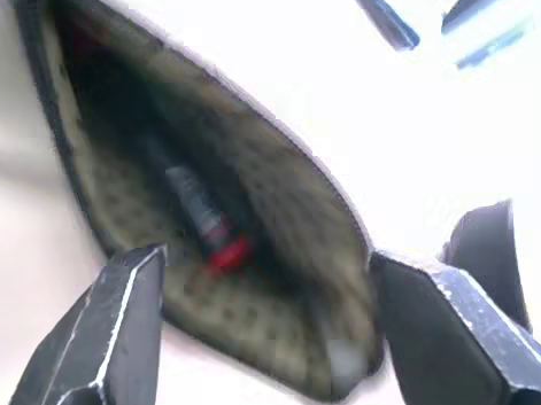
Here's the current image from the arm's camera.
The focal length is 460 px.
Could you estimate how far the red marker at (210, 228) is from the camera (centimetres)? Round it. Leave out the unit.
21
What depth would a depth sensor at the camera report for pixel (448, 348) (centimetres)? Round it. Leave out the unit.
7
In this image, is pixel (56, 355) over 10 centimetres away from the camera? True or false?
false
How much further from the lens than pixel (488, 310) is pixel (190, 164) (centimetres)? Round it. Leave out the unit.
15
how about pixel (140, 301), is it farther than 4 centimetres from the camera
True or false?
true
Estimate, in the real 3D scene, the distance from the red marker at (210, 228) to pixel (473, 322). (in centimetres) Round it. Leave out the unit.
15
